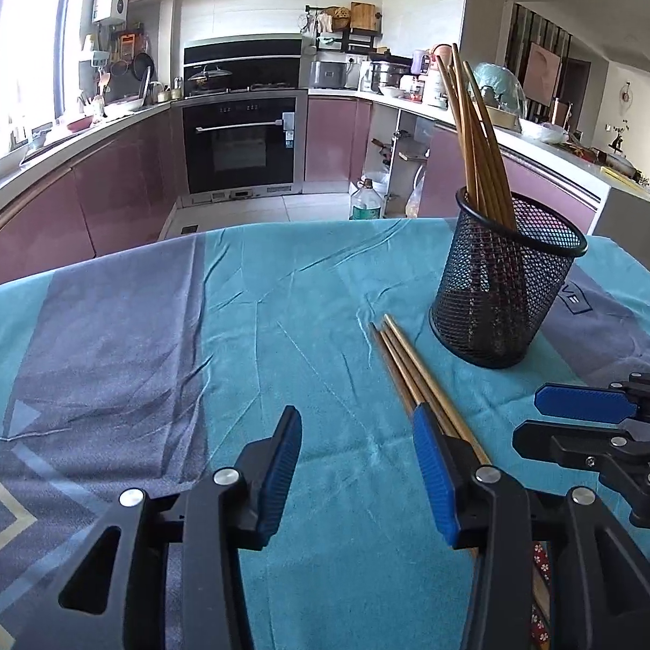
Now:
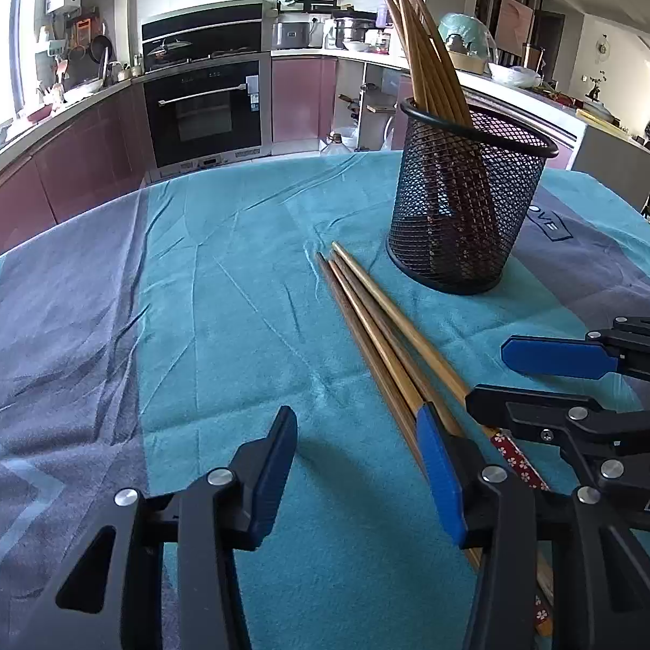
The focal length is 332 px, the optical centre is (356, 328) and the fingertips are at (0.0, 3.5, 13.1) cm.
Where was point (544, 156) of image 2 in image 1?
[576, 255]
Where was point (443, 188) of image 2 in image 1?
[485, 275]
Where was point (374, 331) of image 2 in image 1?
[419, 398]
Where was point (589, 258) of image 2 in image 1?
[604, 330]
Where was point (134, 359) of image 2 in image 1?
[201, 407]
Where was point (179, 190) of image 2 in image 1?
[235, 242]
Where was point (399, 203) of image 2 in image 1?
[444, 281]
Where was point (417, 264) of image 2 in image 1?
[456, 339]
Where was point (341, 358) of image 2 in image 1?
[391, 422]
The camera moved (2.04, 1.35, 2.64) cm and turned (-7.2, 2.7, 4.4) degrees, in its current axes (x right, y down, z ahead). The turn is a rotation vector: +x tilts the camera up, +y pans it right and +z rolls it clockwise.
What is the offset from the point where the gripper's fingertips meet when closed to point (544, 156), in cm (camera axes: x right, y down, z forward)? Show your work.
Match in image 1: (576, 255)
Lens distortion: too large to triangulate
Estimated depth: about 12.4 cm
Right of the camera: about 9.0 cm
Down from the camera: about -8.2 cm
From the fingertips = (right, down, depth) - fingertips = (9.0, -8.2, 12.4) - (0.0, 3.5, 13.1) = (9.0, -11.7, -0.7) cm
Between the fingers? no
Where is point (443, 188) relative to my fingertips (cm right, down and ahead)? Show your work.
Match in image 1: (485, 275)
Lens distortion: too large to triangulate
Estimated depth: about 14.9 cm
Right of the camera: about 4.3 cm
Down from the camera: about -6.9 cm
From the fingertips = (right, down, depth) - fingertips = (4.3, -6.9, 14.9) - (0.0, 3.5, 13.1) = (4.3, -10.4, 1.8) cm
Between the fingers? no
